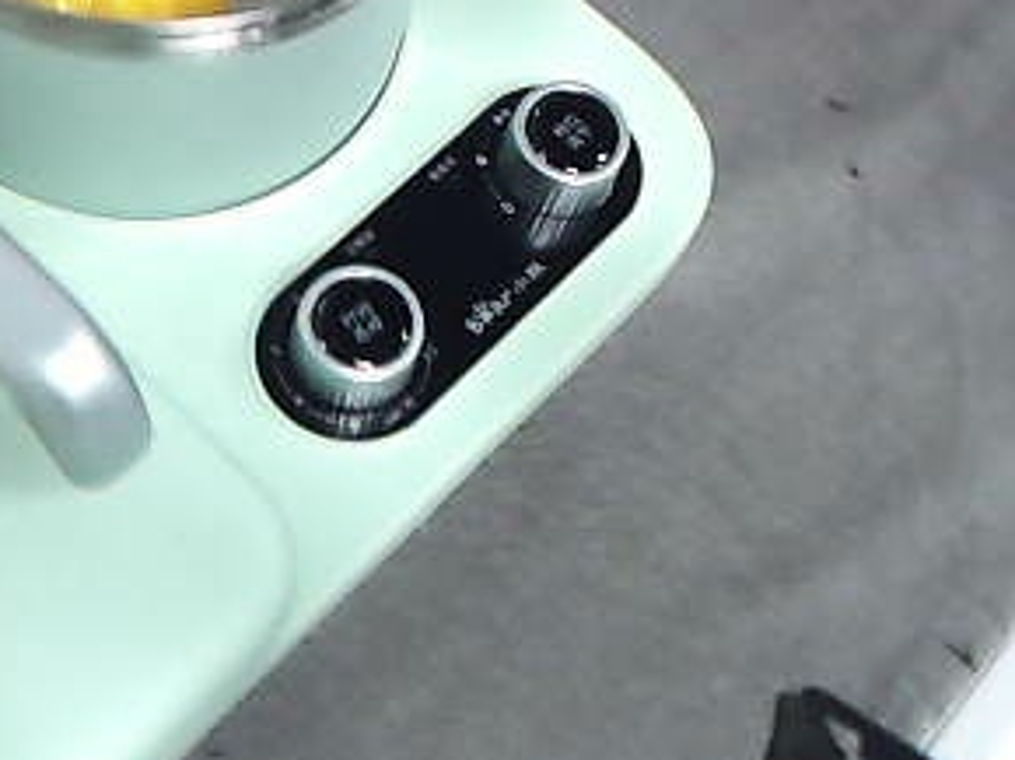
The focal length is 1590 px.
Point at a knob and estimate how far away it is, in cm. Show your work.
Location: (355, 330)
Endpoints: (357, 264), (357, 411)
Size in pixels = 411 - 264 = 147 px
Actual size: about 3.8 cm
Depth = focal length * actual size / size in pixels = 1590 * 3.8 / 147 = 41.1 cm
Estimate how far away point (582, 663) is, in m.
0.456
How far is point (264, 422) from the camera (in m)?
0.411
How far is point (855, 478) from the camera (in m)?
0.488
